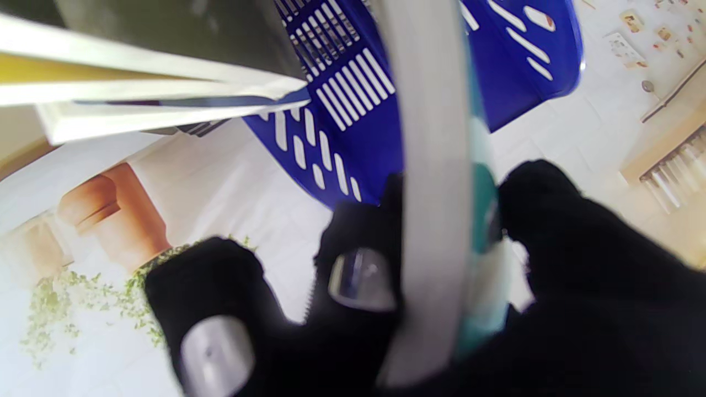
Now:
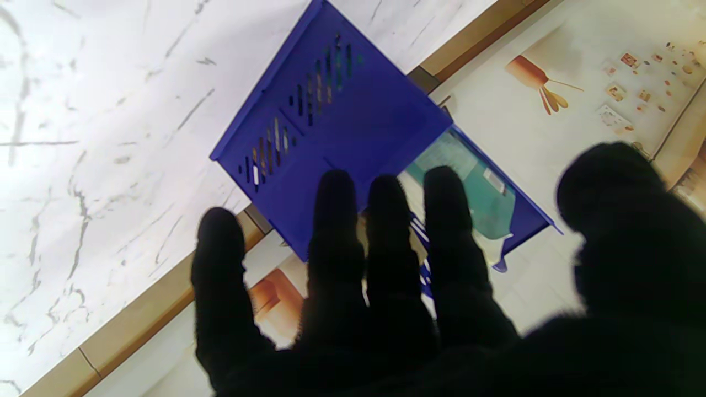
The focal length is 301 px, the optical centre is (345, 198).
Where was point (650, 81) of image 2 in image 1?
[671, 20]
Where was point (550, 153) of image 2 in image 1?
hidden
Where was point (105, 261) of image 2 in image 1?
out of view
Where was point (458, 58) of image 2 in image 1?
out of view
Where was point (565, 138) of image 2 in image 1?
hidden
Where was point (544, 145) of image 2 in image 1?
hidden
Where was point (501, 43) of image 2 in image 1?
out of view
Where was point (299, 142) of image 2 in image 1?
out of view
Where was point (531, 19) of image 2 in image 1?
out of view
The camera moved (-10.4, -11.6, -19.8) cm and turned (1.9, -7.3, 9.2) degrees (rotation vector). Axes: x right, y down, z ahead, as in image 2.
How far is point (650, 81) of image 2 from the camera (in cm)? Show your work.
Same point in image 1: (671, 20)
Lens distortion: too large to triangulate
Estimated depth: about 59.4 cm
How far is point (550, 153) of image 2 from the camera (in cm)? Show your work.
Same point in image 1: hidden, so can't triangulate
Estimated depth: about 59.1 cm
